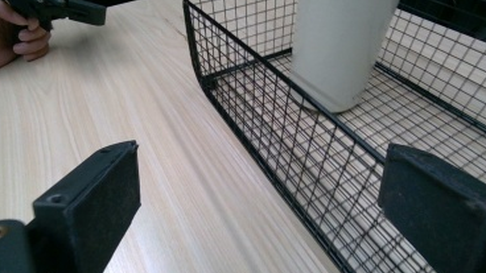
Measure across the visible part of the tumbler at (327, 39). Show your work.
True size ~ 7.3 cm
Opposite edges: (293, 36), (380, 45)
Apparent size = sqrt((380 - 293)**2 + (45 - 36)**2) = 87 px
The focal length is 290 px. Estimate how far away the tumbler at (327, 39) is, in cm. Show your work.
Distance = focal length * true size / apparent size = 290 * 7.3 / 87 = 24.3 cm
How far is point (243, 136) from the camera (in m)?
0.266
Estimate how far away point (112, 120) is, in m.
0.303
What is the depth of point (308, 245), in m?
0.203
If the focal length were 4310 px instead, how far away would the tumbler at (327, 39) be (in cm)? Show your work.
Distance = focal length * true size / apparent size = 4310 * 7.3 / 87 = 361.6 cm
